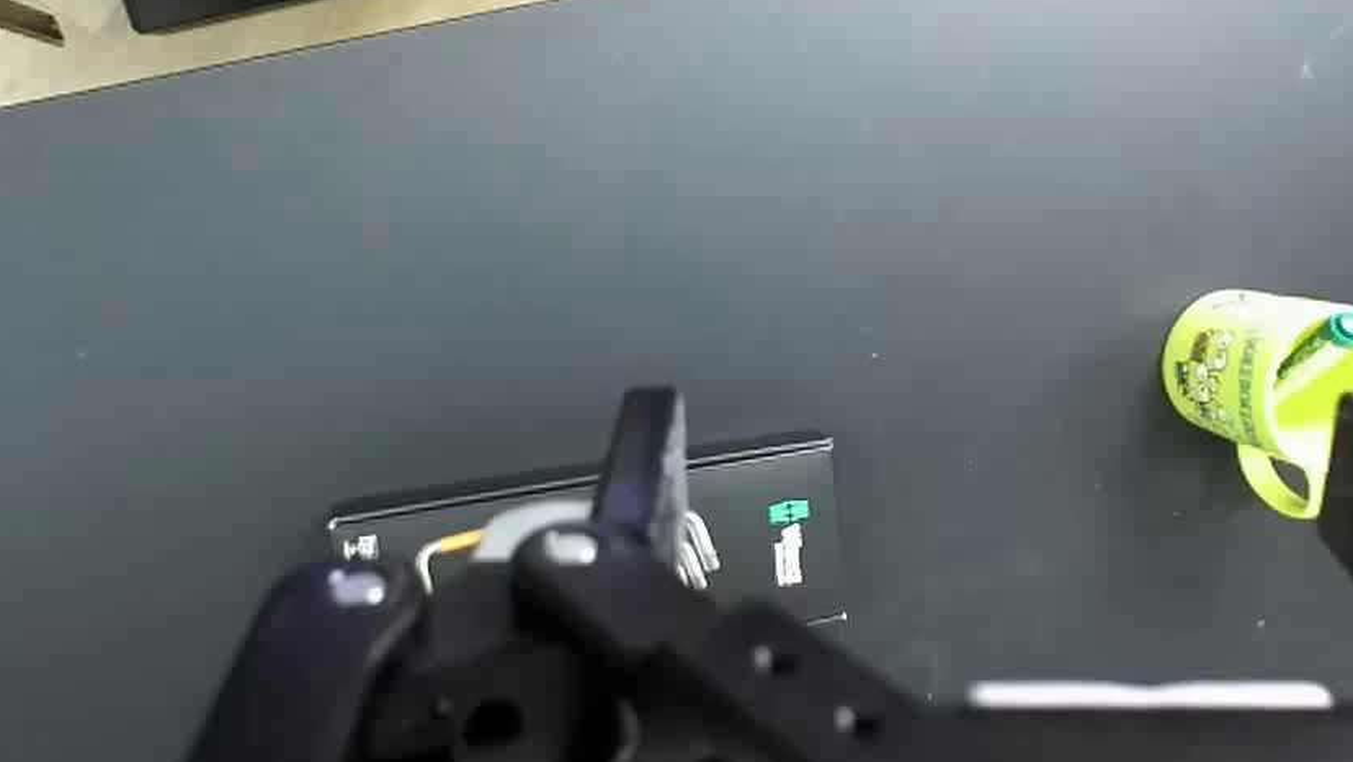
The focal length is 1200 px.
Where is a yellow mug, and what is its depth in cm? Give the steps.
Pixel: (1272, 350)
Opposite edges: (1229, 440), (1337, 303)
Size in pixels = √((1337 - 1229)² + (440 - 303)²) = 174 px
Physical size ≈ 9.4 cm
Depth = focal length × physical size / size in pixels = 1200 × 9.4 / 174 = 64.8 cm
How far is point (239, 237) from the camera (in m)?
0.56
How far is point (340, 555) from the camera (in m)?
0.56
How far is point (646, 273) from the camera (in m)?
0.61
